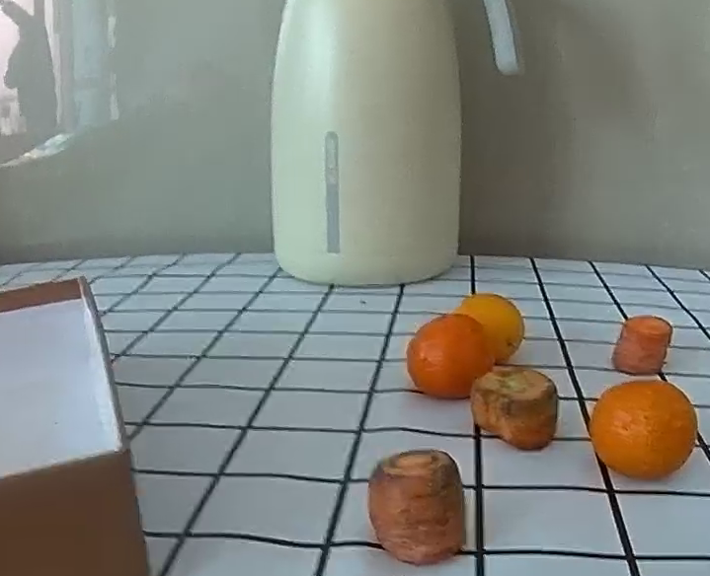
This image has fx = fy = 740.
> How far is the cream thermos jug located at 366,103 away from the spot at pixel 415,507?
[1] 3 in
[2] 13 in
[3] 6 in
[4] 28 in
2
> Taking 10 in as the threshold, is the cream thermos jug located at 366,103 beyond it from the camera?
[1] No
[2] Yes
2
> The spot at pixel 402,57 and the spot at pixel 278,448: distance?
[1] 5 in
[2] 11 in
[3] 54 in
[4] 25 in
2
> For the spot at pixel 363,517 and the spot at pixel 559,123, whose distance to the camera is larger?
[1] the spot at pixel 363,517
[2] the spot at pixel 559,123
2
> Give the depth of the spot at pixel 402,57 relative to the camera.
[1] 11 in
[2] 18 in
2
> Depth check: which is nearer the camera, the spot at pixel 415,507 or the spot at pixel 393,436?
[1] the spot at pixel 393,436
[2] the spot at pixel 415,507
2
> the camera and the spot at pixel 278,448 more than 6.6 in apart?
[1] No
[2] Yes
2
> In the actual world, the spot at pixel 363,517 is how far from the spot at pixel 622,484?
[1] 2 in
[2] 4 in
2
